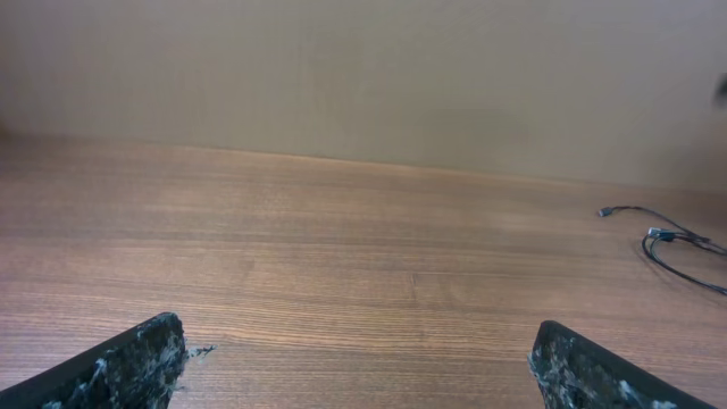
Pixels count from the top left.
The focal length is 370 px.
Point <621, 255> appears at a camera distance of forty-six centimetres.
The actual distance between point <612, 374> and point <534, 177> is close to sixty-four centimetres.
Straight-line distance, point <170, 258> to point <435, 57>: forty-four centimetres.
